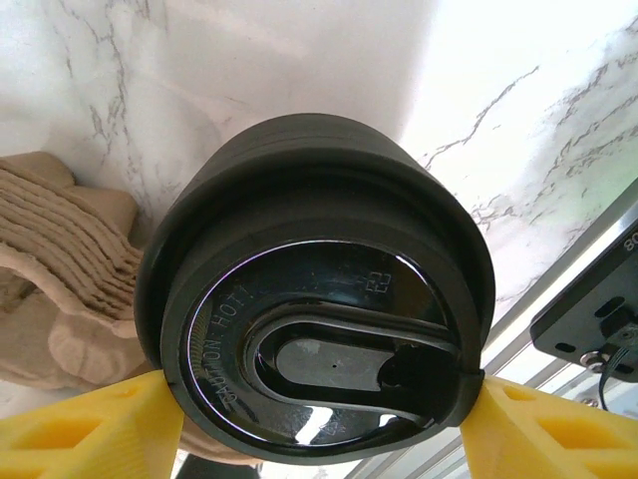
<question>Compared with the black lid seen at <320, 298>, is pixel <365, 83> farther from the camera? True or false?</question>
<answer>true</answer>
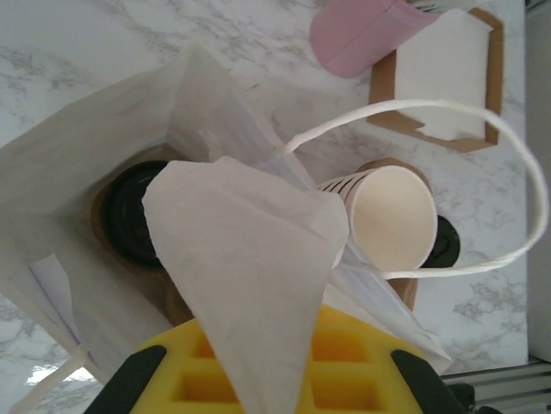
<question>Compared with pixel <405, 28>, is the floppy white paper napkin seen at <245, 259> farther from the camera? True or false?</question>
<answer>false</answer>
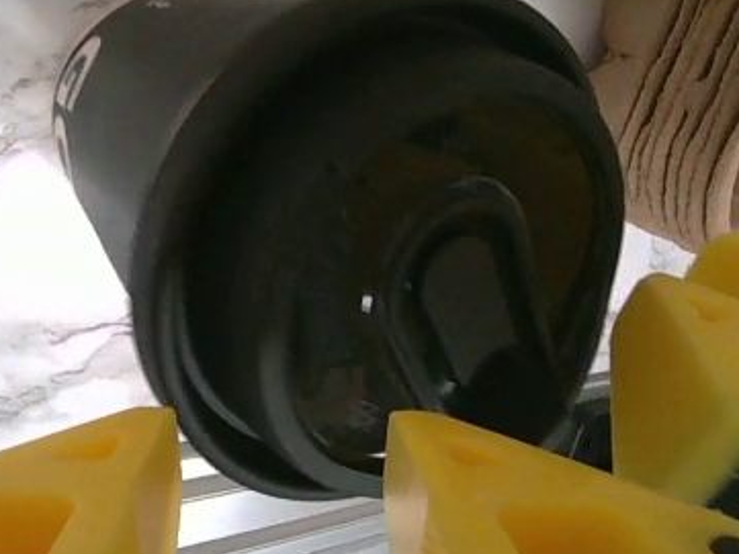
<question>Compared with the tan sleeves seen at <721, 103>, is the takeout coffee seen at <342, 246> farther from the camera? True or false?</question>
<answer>false</answer>
